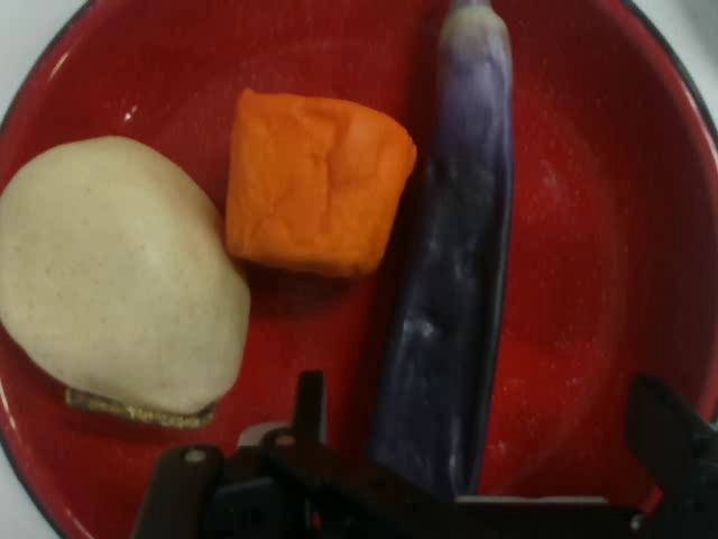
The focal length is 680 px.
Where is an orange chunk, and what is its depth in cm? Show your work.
Position in the image: (316, 183)
Edge pixels: (305, 271), (331, 99)
Span in the image = sqrt((331 - 305)^2 + (271 - 99)^2) = 174 px
Actual span ≈ 5.1 cm
Depth = focal length * actual span / span in the image = 680 * 5.1 / 174 = 19.9 cm
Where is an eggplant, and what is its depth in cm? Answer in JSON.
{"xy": [449, 338], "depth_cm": 20.8}
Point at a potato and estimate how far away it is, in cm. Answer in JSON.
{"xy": [113, 275], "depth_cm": 19.6}
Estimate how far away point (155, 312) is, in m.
0.199
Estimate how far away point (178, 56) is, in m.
0.254
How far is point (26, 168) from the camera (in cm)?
20.5
